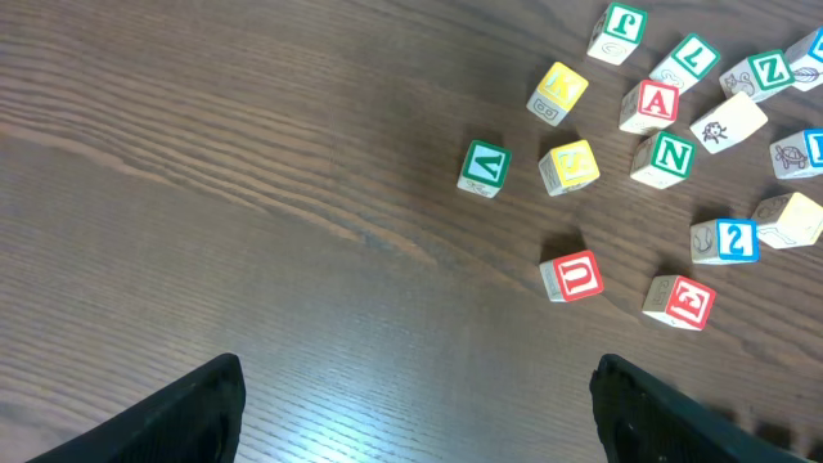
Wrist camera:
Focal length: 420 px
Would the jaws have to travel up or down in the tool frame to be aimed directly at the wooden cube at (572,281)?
Down
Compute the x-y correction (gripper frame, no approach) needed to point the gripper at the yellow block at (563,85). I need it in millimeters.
Right by 112 mm, up by 33 mm
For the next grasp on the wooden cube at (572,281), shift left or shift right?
Right
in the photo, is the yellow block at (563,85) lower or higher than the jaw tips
Higher
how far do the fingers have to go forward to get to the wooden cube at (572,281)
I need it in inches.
Roughly 6.9 in
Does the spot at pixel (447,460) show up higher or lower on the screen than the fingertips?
Lower
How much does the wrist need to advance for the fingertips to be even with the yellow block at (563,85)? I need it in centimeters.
Roughly 25.8 cm
